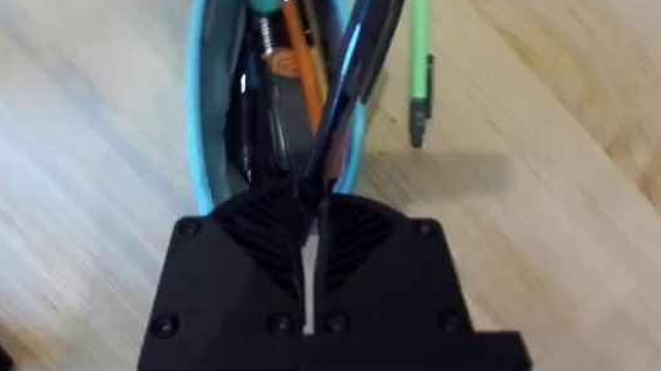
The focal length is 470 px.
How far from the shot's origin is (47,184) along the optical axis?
31.9 centimetres

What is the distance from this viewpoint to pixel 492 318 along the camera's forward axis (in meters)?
0.338

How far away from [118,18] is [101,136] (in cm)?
8.4

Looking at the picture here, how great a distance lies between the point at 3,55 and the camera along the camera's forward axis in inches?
12.30

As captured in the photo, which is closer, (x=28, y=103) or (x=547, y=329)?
(x=28, y=103)

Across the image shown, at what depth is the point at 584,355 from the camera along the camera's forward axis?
1.128 feet

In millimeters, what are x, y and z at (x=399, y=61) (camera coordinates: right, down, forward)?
(48, -87, 325)

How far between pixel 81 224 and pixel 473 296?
281mm

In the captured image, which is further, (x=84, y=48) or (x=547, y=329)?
(x=547, y=329)

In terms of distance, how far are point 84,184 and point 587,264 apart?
360 millimetres

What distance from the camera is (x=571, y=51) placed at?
0.332 meters

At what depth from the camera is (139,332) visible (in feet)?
1.073

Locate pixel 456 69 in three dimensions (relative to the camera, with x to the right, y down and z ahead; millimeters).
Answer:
(88, -82, 328)

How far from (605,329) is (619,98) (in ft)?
0.538

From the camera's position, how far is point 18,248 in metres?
0.320

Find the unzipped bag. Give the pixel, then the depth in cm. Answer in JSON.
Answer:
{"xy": [212, 99], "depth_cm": 25.4}

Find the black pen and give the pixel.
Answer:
(354,41)

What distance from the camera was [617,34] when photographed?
33.4 centimetres
